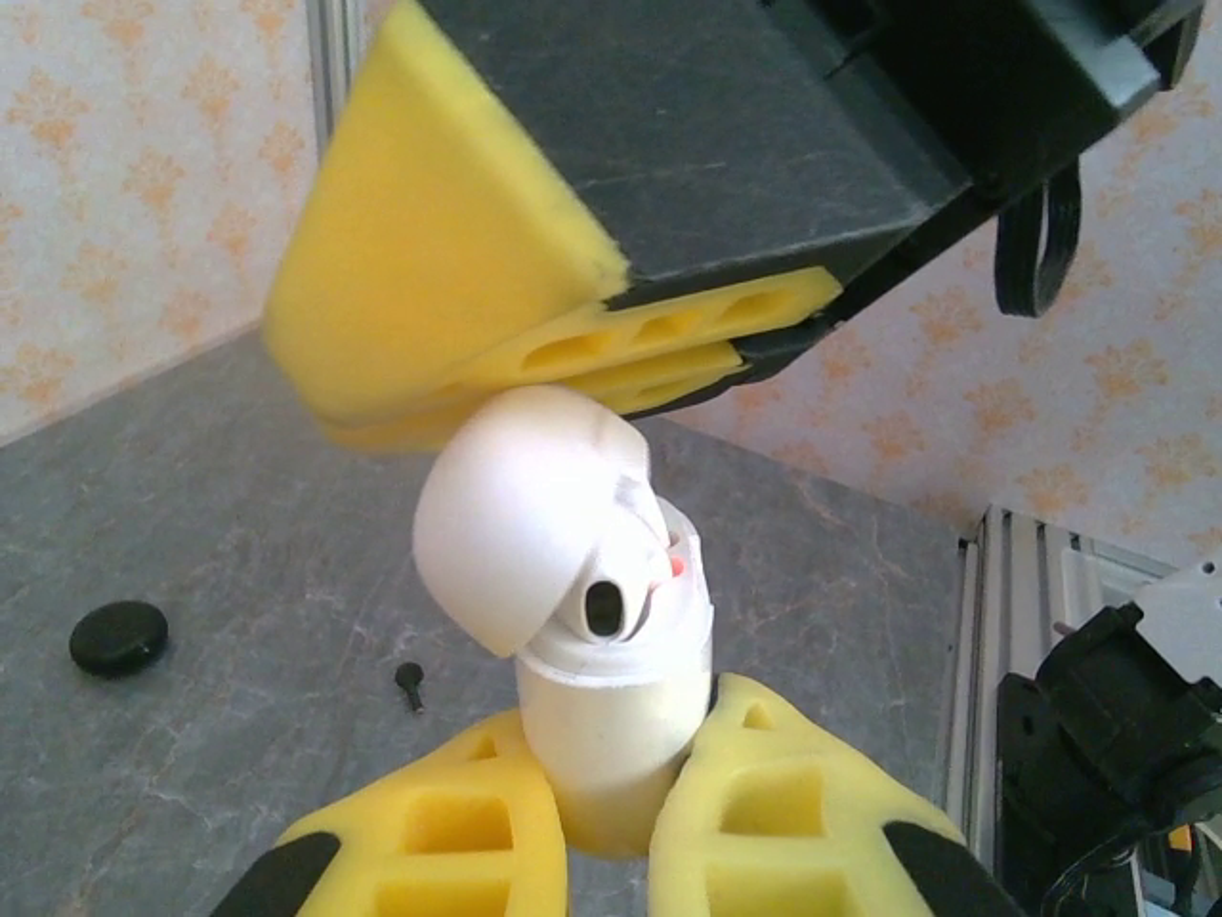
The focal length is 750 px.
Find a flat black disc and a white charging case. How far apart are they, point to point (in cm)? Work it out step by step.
Flat black disc: pixel (117, 637), depth ≈ 43.3 cm
White charging case: pixel (592, 669), depth ≈ 6.9 cm
Gap across the image ≈ 29.3 cm
Depth gap = 43.3 - 6.9 = 36.4 cm
Total distance = sqrt(gap across the image^2 + depth gap^2) = sqrt(29.3^2 + 36.4^2) = 46.7 cm
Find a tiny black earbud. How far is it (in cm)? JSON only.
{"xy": [409, 682], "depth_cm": 45.0}
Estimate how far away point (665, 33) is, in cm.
7.2
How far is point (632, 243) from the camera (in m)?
0.07
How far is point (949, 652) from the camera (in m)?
0.54
